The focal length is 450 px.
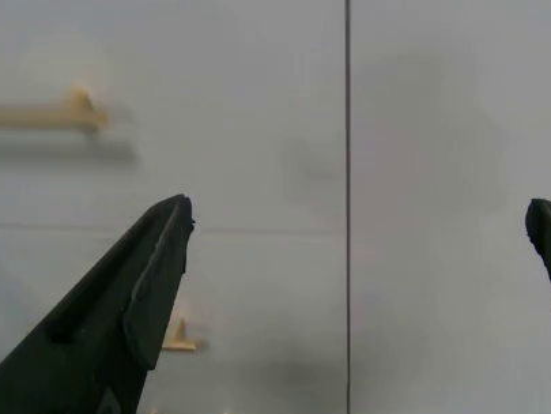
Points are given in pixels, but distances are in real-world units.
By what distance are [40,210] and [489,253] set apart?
0.30 meters

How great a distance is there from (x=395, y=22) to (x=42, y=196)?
0.24 m

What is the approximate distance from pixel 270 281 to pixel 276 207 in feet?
0.25

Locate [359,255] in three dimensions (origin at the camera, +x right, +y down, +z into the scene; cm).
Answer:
(6.0, 3.4, 30.7)

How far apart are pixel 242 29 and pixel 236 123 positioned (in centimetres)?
5.1

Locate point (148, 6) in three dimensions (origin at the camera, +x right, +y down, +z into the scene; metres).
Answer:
(-0.055, -0.089, 0.208)

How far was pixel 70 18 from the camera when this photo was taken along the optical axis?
21.8 cm

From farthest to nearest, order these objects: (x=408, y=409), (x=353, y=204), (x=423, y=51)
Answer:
(x=408, y=409)
(x=353, y=204)
(x=423, y=51)

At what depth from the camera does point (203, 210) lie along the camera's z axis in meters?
0.29

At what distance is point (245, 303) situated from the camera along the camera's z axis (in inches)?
14.07

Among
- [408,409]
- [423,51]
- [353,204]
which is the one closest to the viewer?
[423,51]

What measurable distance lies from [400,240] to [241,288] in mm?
127

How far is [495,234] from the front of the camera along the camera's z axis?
0.28 metres

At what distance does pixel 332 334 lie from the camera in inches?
14.90

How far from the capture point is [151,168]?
275 millimetres

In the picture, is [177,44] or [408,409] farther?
[408,409]

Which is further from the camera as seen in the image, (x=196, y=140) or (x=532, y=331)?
(x=532, y=331)

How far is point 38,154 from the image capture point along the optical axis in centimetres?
27.8

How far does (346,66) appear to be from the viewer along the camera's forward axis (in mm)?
214

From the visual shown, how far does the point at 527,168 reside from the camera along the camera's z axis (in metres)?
0.24

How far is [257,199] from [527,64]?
16.6 centimetres

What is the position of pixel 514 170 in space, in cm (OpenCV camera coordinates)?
(13.9, -2.1, 24.4)

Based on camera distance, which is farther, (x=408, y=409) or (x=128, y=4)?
(x=408, y=409)
